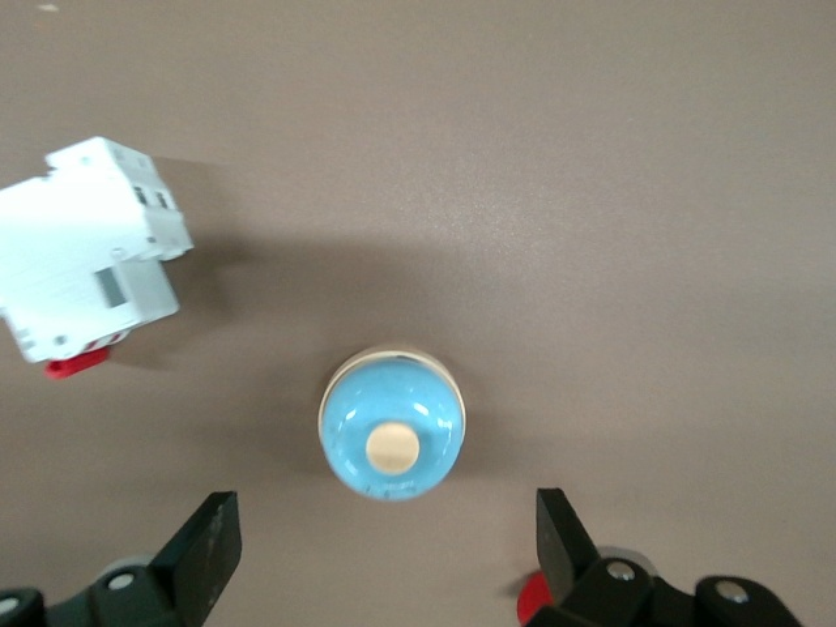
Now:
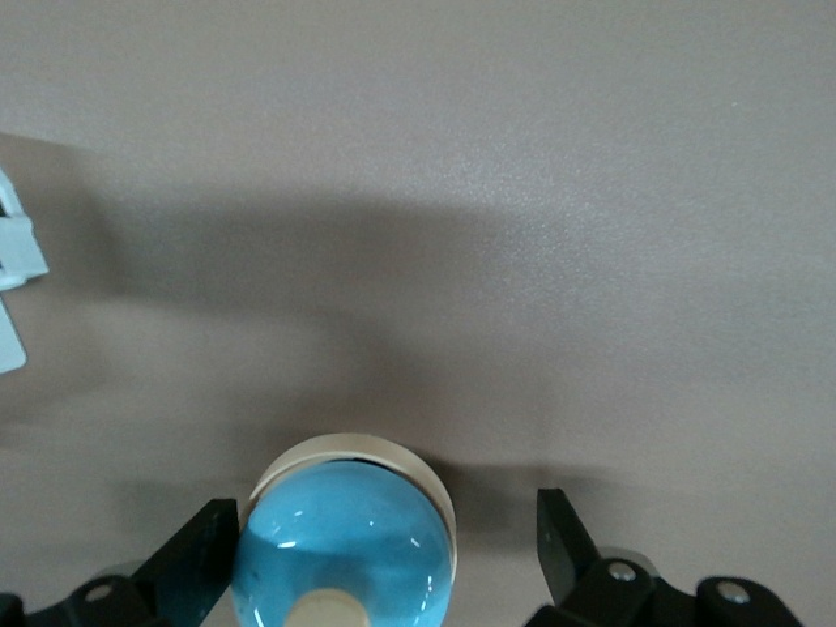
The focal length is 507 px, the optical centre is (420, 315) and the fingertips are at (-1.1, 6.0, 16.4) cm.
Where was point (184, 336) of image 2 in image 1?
[285, 287]
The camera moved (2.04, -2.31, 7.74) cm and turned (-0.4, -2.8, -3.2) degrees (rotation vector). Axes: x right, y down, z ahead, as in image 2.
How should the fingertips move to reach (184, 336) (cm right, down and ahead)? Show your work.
In image 1: (285, 287)
Lens distortion: small
Without the rotation = (285, 287) rotated by (0.4, 2.8, 3.2) degrees = (313, 277)
Disparity in x = 313 - 184 = 129 px
Pixels from centre = 313 - 420 = -107 px
Depth = (focal length * move right - pixels from centre * move ahead) / disparity = (507 * 2.04 - (-107) * 7.74) / 129 = (1034.28 - (-828.18)) / 129 = 1862.46 / 129 = 14.4 cm
Right of the camera = (x - centre x) * depth / focal length = (184 - 420) * 14.4 / 507 = -6.7 cm
Down from the camera = (y - centre y) * depth / focal length = (336 - 315) * 14.4 / 507 = 0.6 cm
From the fingertips = (right, down, depth) - fingertips = (-6.7, 0.6, 14.4) - (-1.1, 6.0, 16.4) = (-5.6, -5.4, -2.0) cm
Between the fingers? no
